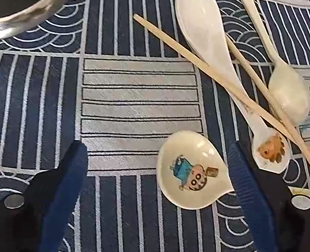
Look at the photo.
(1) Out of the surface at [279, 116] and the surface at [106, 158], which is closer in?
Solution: The surface at [106, 158].
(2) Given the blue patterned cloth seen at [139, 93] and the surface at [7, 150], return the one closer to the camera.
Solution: The surface at [7, 150].
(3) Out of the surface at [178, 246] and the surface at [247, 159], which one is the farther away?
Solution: The surface at [178, 246].
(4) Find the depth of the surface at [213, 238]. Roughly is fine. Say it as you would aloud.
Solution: One hundred forty-nine millimetres.
